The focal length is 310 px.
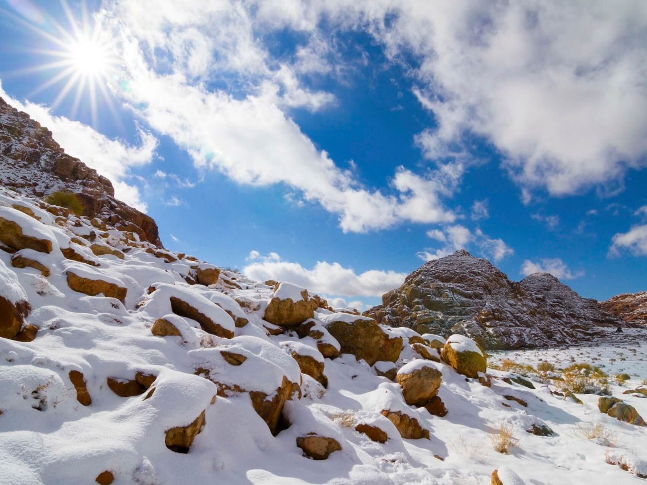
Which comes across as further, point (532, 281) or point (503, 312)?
point (532, 281)

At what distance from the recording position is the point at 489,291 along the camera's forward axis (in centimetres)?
5030

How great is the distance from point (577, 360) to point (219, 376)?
1206 inches

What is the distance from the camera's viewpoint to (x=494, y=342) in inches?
1496

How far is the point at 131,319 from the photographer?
646cm

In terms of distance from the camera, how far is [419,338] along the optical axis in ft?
46.3

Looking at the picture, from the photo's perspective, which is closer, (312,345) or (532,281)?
(312,345)

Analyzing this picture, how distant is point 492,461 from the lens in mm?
5939

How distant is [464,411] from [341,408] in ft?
14.7

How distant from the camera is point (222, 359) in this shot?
569cm

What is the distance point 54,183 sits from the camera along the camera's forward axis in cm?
3771

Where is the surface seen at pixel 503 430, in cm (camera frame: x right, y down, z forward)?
(419, 437, 714)

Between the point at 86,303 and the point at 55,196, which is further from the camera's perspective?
the point at 55,196

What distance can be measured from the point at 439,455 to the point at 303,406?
3023 millimetres

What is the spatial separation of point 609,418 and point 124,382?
1242 cm

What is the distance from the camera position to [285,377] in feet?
19.0

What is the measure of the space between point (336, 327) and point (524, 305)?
5027 cm

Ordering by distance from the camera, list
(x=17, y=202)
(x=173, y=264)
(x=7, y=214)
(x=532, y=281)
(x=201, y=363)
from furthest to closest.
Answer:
1. (x=532, y=281)
2. (x=173, y=264)
3. (x=17, y=202)
4. (x=7, y=214)
5. (x=201, y=363)

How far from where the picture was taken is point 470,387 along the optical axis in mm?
11189

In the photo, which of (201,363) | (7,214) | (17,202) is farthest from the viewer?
(17,202)

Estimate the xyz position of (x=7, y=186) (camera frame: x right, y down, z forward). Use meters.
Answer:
(-30.78, -5.49, 31.93)

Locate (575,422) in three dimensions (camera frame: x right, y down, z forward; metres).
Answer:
(7.36, 5.24, 8.90)

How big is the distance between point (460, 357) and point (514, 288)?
5001 cm
